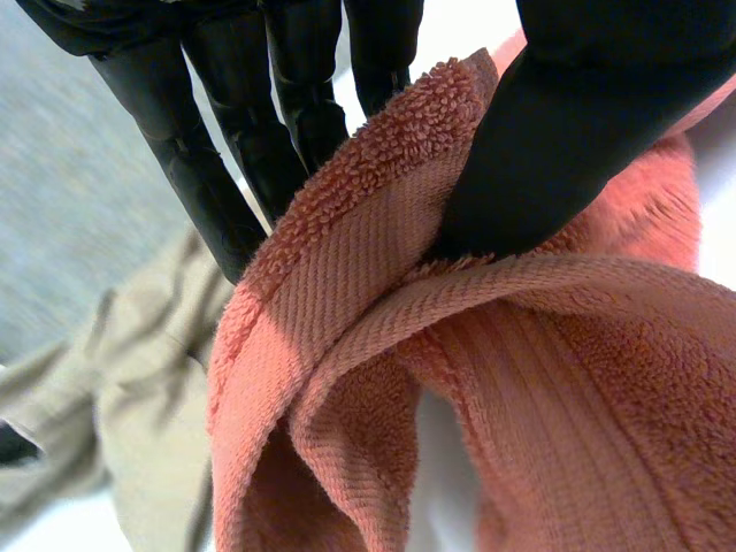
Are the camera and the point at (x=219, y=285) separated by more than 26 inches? No
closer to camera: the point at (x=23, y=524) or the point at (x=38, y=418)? point at (x=38, y=418)
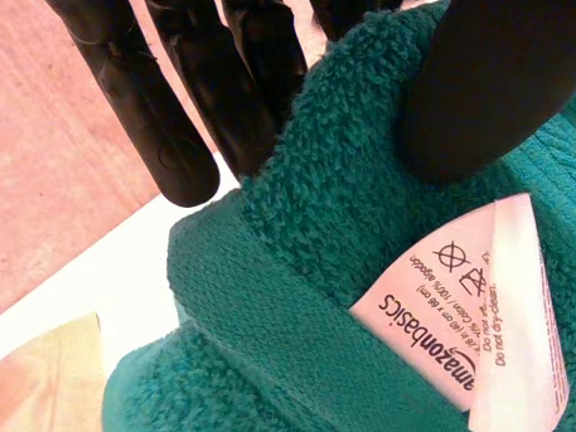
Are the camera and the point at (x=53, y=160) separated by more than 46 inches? No
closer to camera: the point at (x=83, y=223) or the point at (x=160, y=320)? point at (x=160, y=320)
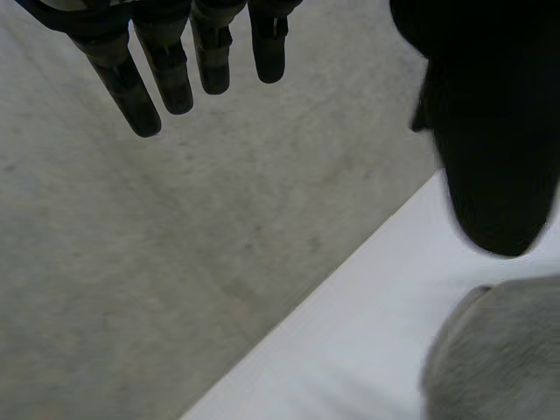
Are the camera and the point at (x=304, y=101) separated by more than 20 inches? Yes
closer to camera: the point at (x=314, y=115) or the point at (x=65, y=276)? point at (x=65, y=276)
